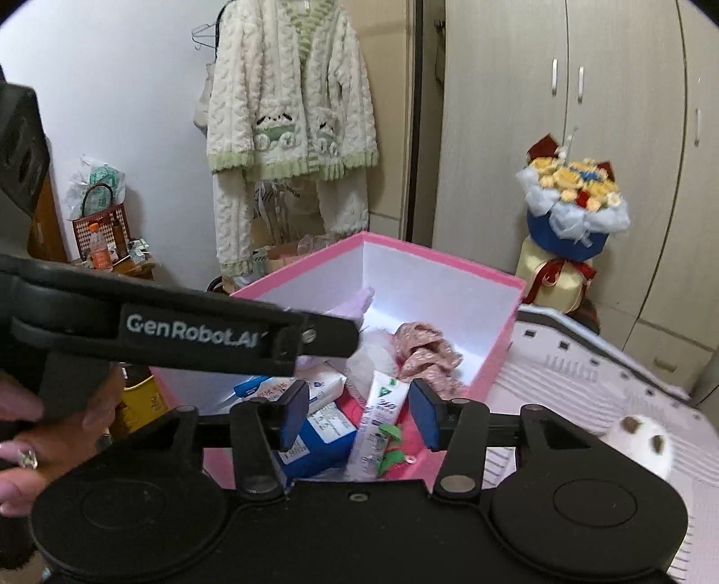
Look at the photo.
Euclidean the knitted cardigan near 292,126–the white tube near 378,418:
87.1 cm
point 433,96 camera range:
102.1 cm
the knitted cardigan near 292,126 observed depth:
83.7 cm
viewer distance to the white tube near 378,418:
25.7 cm
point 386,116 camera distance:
102.4 cm
